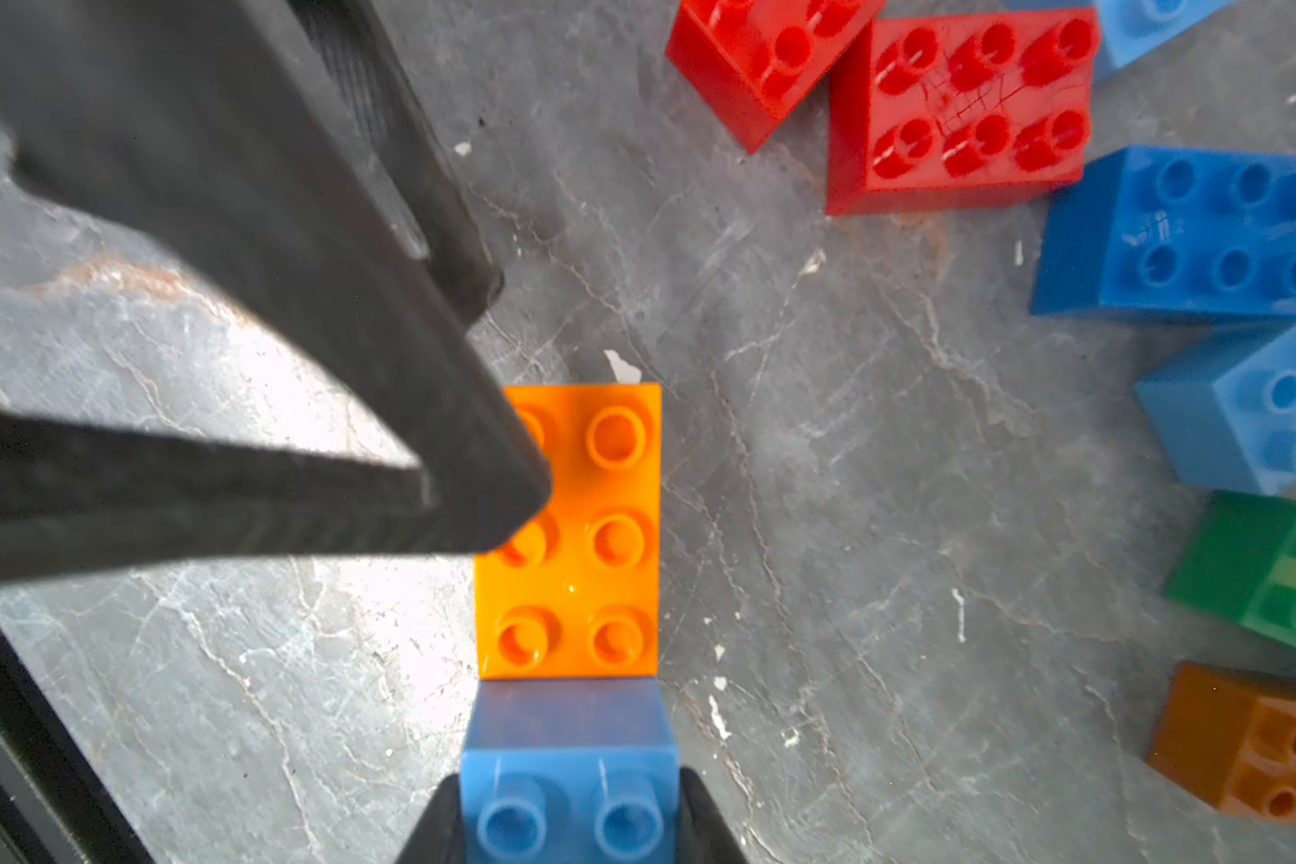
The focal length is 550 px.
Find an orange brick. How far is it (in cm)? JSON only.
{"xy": [568, 584], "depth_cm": 9.3}
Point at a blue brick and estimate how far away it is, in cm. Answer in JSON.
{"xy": [1184, 234], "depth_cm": 12.2}
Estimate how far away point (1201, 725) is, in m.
0.153
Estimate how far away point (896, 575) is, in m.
0.155
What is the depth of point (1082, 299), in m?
0.128
